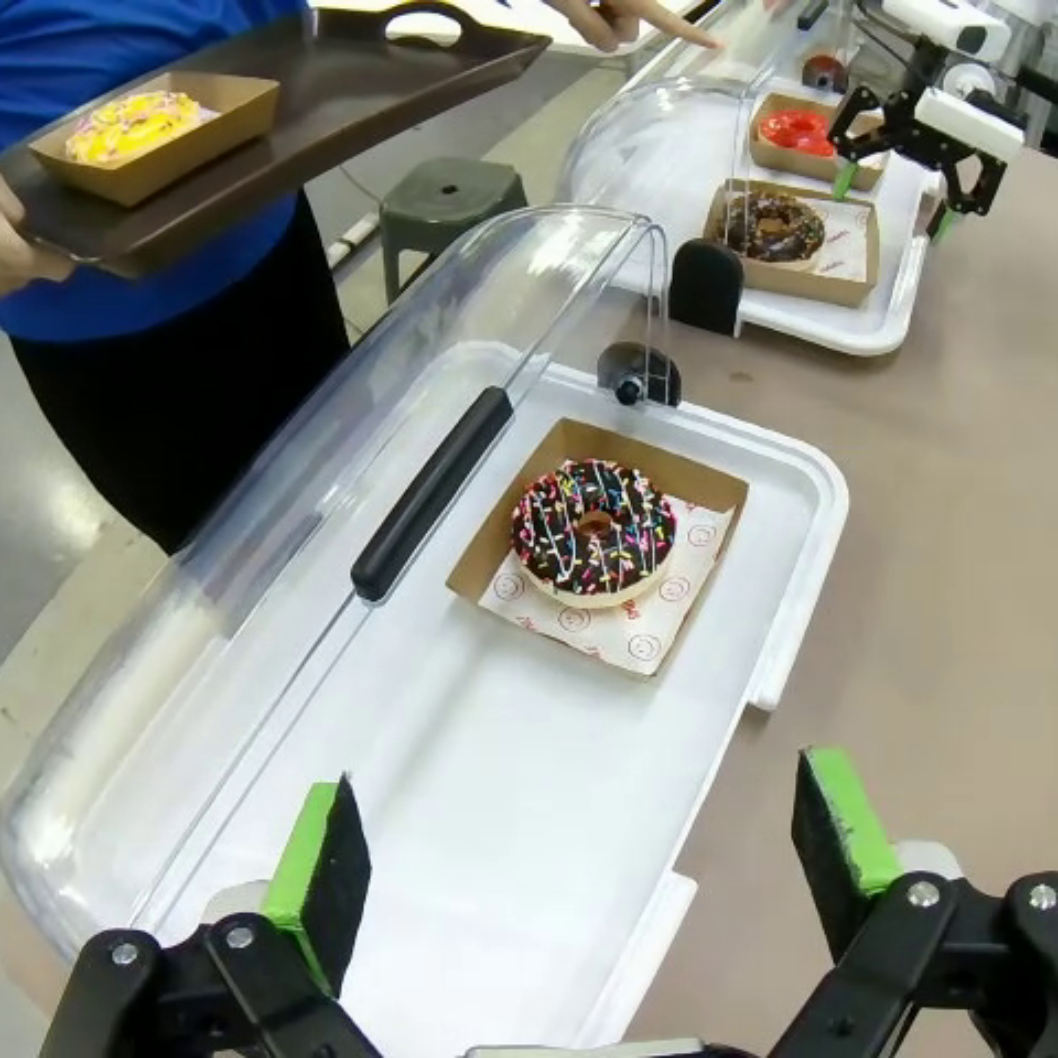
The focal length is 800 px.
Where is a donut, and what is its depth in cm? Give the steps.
Position in the image: (591, 527)
Edge pixels: (538, 479), (649, 590)
Size in the image = √((649 - 538)² + (590 - 479)²) = 157 px
Actual size ≈ 9.2 cm
Depth = focal length × actual size / size in the image = 800 × 9.2 / 157 = 46.9 cm
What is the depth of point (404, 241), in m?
1.634
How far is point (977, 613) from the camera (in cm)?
44.7
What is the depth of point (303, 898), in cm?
10.0
